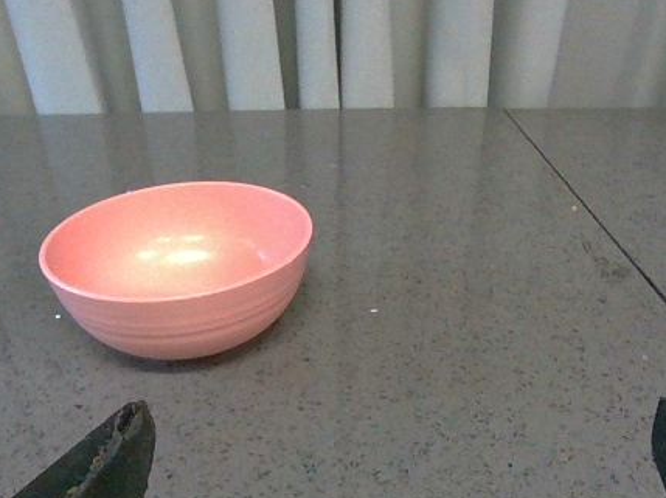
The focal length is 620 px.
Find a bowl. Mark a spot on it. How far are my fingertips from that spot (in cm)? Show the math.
Where the fingertips would meet: pixel (383, 414), depth ≈ 10.0 cm
Bowl: pixel (177, 269), depth ≈ 37.8 cm
Ahead = object depth - fingertip depth = 37.8 - 10.0 = 27.8 cm
Right of the fingertips ≈ -10.4 cm
Down from the fingertips ≈ -2.7 cm
Straight-line distance = √(ahead² + right² + down²) = √(27.8² + (-10.4)² + (-2.7)²) = 29.8 cm
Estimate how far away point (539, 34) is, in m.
0.695
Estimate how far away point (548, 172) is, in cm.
53.7
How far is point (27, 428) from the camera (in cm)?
27.4
